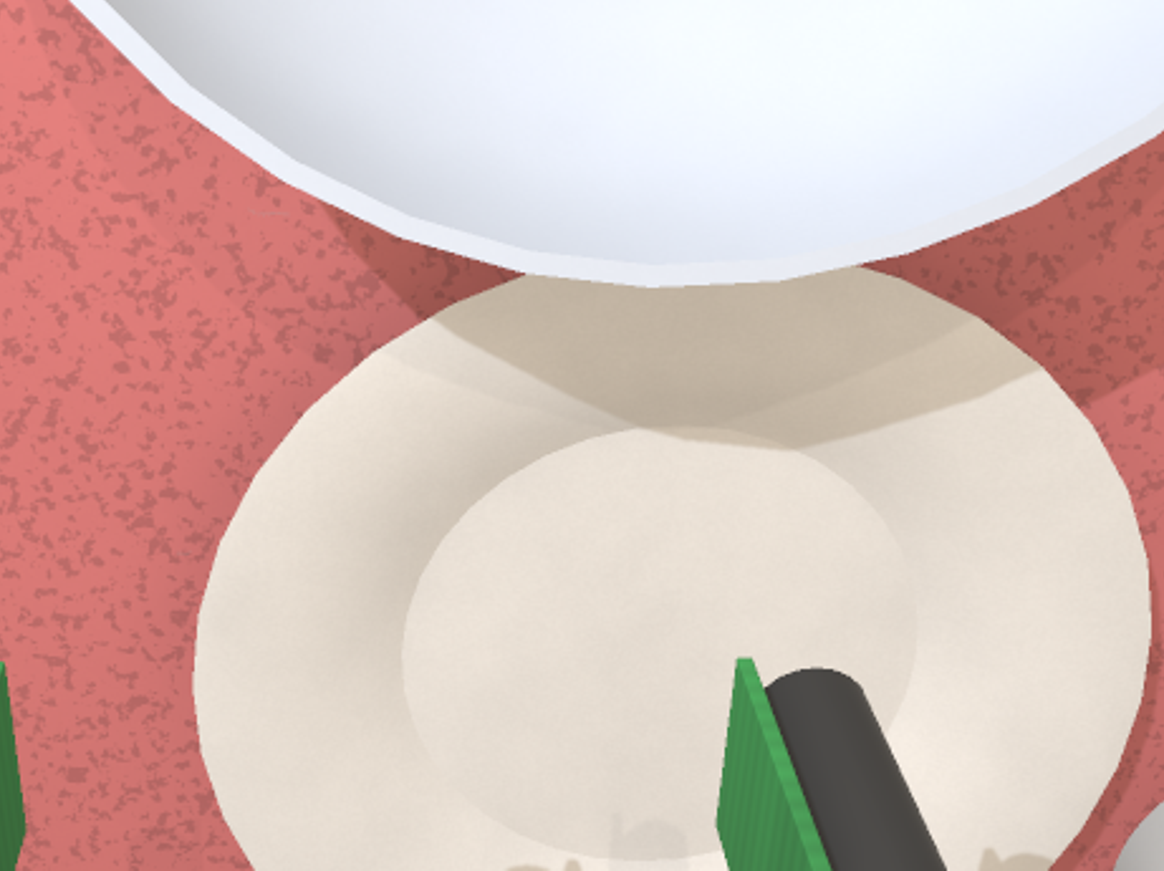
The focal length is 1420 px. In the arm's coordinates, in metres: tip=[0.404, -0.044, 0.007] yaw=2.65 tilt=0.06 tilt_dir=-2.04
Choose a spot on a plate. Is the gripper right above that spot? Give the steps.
Plate: pixel (645, 536)
Where the gripper would land: (373, 358)
Gap right in the picture ≈ 0.046 m
Gap up in the picture ≈ -0.038 m
Picture right, in the arm's axes = (cos(yaw), sin(yaw)) = (cos(2.65), sin(2.65)) = (-0.882, 0.472)
Picture up, in the arm's axes = (-sin(yaw), cos(yaw)) = (-0.472, -0.882)
Move = gap right × picture right + gap up × picture up = 0.046 × (-0.882, 0.472) + (-0.038) × (-0.472, -0.882) = (-0.023, 0.055) m
Target = tip + move = (0.404, -0.044) + (-0.023, 0.055) = (0.381, 0.011) m
Length of the move = √((-0.023)² + 0.055²) = 0.060 m
Lined up (within 0.02 m)? 0.060 ≥ 0.02, so no
